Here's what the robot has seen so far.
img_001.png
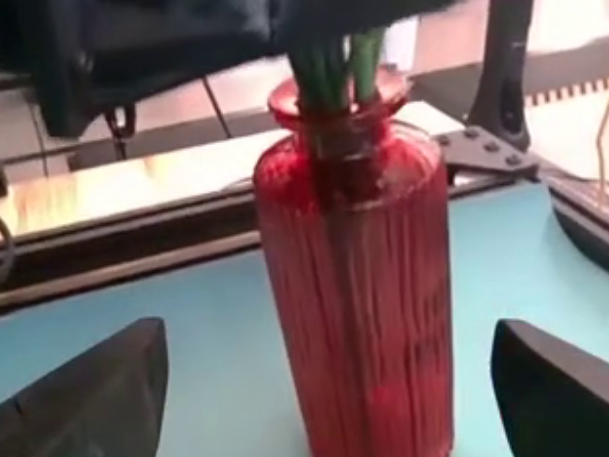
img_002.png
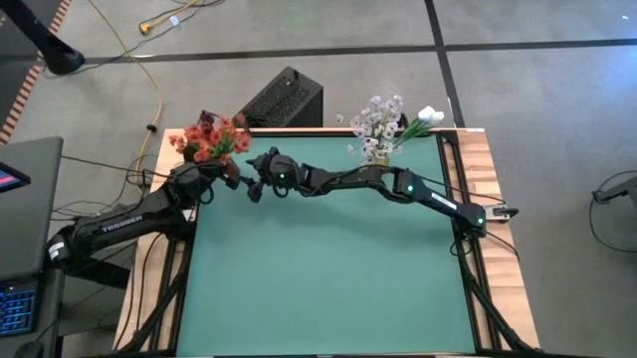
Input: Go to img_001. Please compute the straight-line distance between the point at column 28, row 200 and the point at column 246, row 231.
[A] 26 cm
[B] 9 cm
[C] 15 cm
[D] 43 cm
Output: C
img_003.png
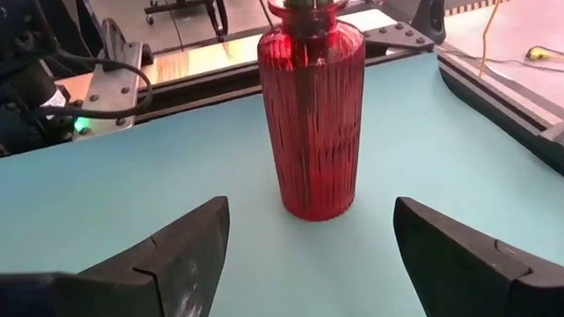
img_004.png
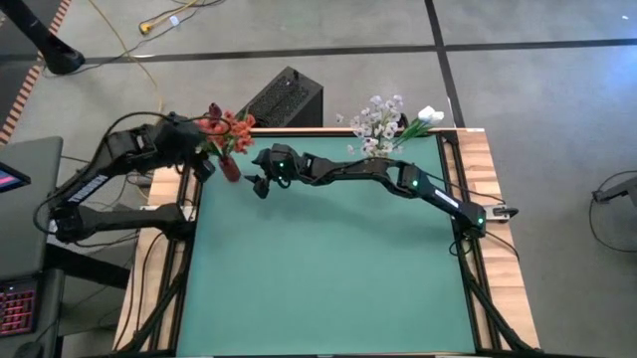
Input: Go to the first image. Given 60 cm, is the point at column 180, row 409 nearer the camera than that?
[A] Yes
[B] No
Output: A
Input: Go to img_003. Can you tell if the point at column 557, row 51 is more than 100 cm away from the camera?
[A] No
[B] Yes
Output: B
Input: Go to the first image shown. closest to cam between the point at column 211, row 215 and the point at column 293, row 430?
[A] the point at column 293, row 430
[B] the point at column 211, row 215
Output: A
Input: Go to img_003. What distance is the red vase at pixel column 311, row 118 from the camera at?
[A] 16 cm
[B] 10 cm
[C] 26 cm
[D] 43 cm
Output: A
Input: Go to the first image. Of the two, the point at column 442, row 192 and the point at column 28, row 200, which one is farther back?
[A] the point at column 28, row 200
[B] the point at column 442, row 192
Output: A
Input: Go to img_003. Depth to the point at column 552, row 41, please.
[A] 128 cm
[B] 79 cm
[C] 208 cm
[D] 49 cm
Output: C
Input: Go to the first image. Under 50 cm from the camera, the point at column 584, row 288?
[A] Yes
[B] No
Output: A
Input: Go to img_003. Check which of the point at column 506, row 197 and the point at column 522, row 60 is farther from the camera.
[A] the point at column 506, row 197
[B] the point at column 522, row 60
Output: B
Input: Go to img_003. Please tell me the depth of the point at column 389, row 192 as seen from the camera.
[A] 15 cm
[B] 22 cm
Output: B
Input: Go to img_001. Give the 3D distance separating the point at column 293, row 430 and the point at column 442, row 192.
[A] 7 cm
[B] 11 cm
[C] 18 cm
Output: B
